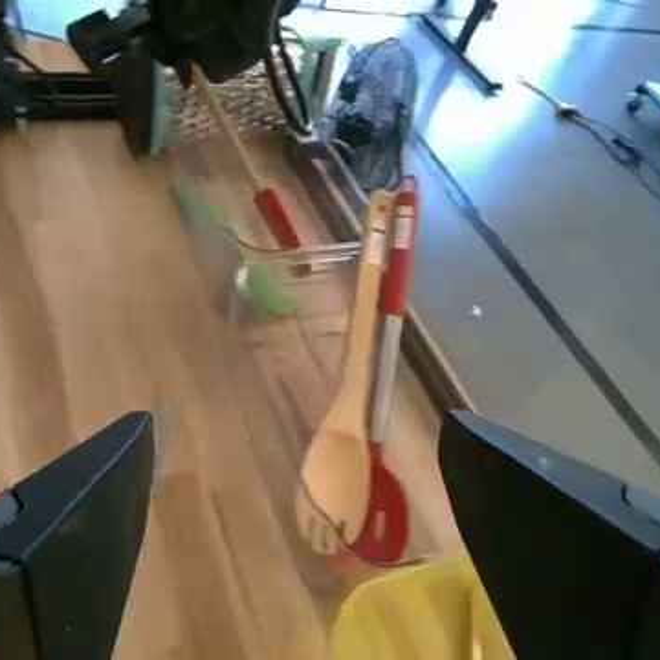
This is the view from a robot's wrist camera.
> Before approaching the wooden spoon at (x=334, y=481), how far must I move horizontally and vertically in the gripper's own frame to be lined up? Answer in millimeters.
Aligning the claw with the wooden spoon at (x=334, y=481) in the gripper frame takes 54 mm to the right and 207 mm down.
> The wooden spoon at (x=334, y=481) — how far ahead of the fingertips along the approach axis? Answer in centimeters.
Only counting the approach direction, the wooden spoon at (x=334, y=481) is forward of the fingertip plane by 28.2 cm.
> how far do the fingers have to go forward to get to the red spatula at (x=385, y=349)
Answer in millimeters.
Measured along the approach axis, the fingertips are short of the red spatula at (x=385, y=349) by 354 mm.
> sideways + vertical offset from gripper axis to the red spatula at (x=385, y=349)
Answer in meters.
To center the red spatula at (x=385, y=349) on the tool axis, the gripper moves 0.102 m to the right and 0.130 m down.
